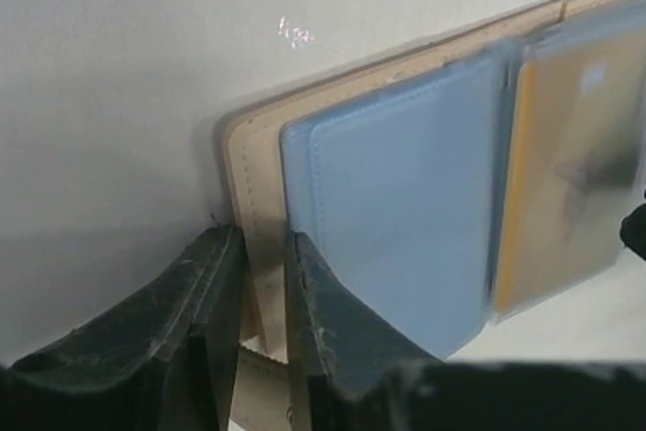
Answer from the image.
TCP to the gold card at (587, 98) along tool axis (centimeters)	4.8
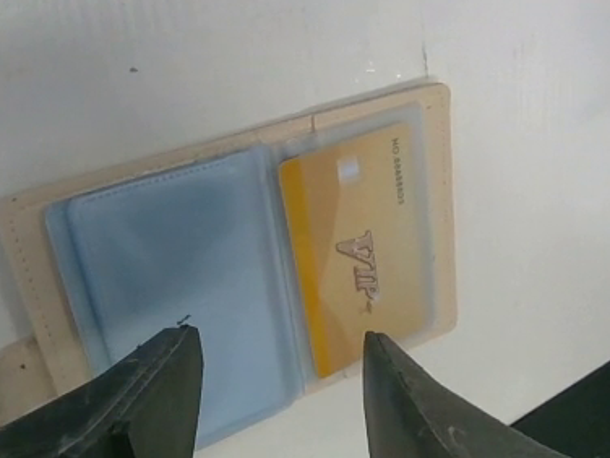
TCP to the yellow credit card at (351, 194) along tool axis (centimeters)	8.0
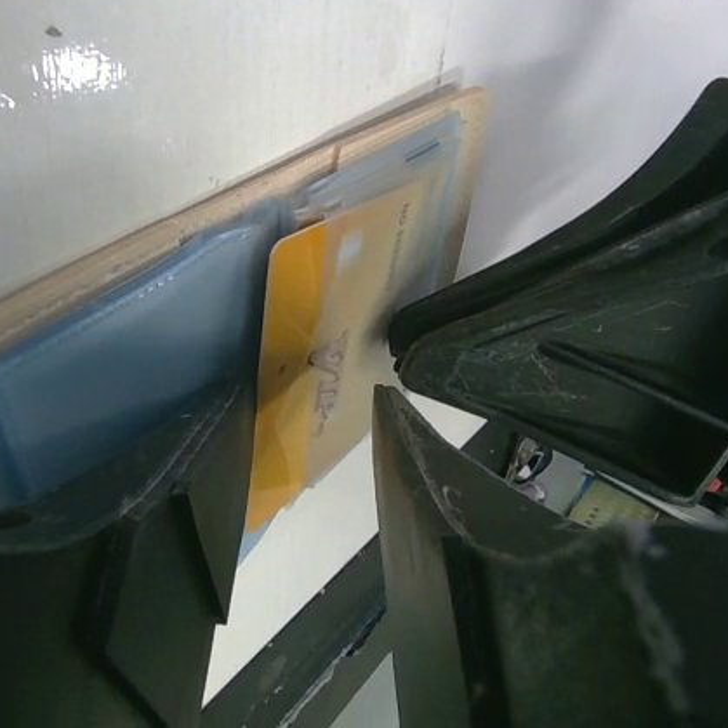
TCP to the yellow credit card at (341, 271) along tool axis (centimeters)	2.7
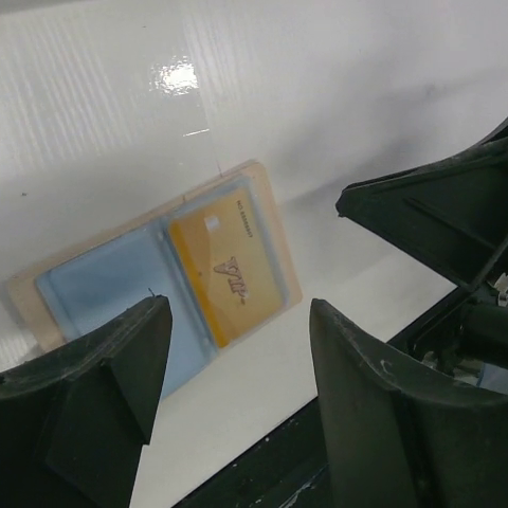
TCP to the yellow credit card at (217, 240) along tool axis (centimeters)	8.2
